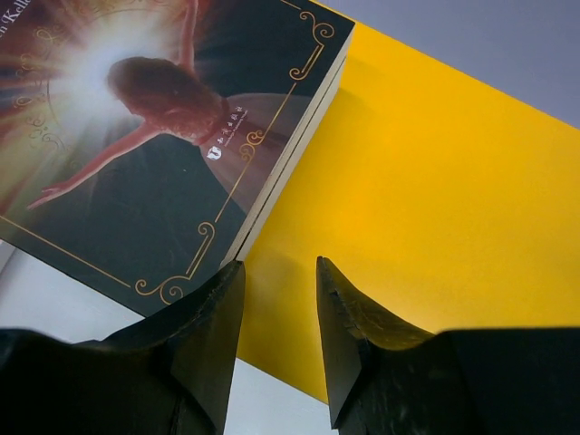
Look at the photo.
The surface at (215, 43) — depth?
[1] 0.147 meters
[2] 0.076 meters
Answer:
[1]
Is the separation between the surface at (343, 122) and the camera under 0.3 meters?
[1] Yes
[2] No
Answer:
[1]
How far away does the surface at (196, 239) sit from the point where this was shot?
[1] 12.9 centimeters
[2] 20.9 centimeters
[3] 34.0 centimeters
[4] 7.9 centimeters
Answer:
[1]
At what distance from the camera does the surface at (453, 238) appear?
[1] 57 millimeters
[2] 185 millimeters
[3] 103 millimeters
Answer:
[2]
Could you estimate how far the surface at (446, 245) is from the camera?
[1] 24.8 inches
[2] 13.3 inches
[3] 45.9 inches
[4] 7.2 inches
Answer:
[4]
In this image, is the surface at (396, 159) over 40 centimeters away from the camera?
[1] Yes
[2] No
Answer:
[2]
